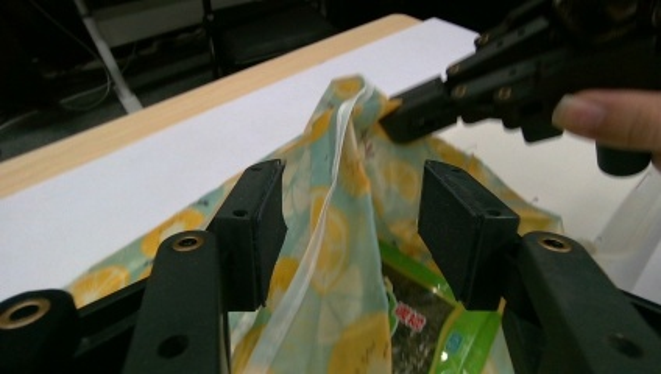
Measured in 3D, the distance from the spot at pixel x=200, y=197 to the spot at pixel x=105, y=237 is 0.084 m.
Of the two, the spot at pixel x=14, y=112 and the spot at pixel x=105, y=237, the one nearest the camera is the spot at pixel x=105, y=237.
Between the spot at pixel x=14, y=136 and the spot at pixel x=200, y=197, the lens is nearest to the spot at pixel x=200, y=197.
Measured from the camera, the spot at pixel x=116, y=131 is 0.416 m away.
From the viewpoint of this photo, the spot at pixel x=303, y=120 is 0.396 m away.
